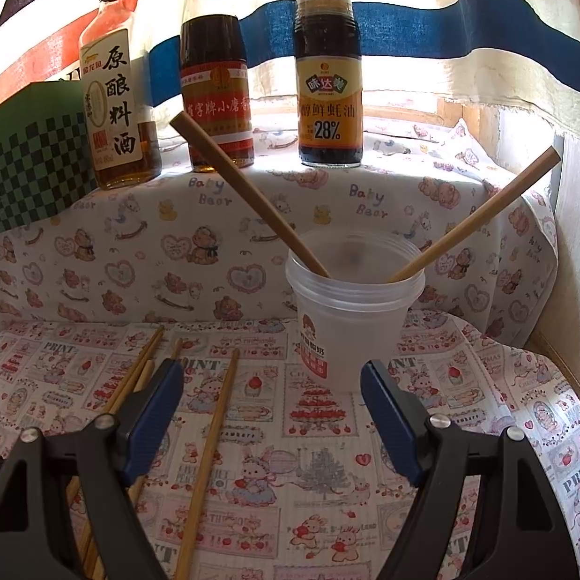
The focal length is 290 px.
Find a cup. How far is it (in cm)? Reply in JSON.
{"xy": [352, 327], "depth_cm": 16.9}
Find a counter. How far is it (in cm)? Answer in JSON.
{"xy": [322, 477], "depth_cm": 15.2}
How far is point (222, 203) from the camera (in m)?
0.23
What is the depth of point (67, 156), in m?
0.20
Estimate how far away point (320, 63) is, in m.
0.17
